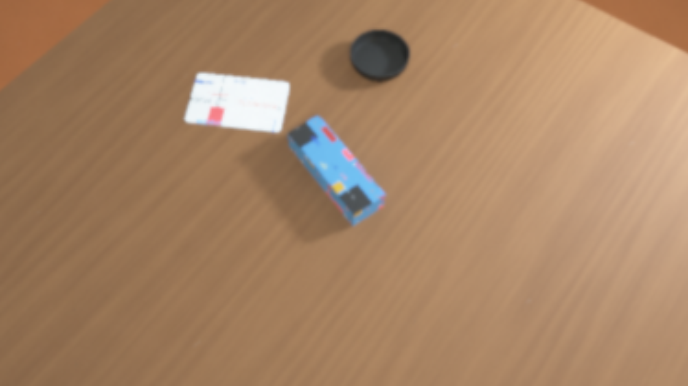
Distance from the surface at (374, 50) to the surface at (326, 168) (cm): 14.6
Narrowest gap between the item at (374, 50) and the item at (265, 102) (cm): 6.0
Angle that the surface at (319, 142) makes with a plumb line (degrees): 90
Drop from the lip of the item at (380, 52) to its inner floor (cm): 1.2
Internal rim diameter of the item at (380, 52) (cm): 5.2
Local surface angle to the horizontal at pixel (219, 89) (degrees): 0
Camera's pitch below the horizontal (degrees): 62
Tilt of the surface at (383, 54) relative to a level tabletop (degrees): 0
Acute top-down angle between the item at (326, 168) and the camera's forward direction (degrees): 39
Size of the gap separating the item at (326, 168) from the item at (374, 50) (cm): 6.4
